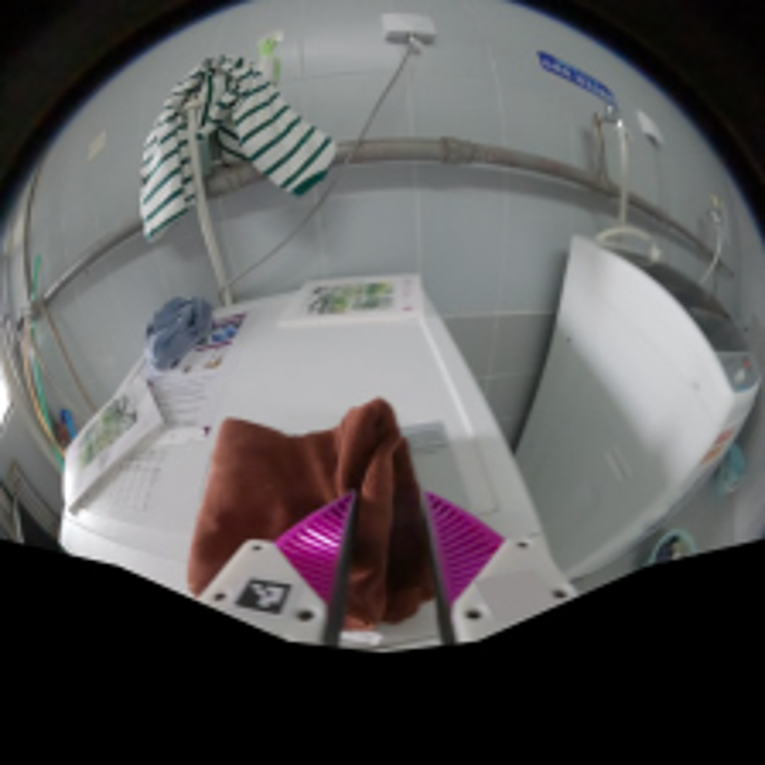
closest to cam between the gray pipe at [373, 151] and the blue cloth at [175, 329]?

The gray pipe.

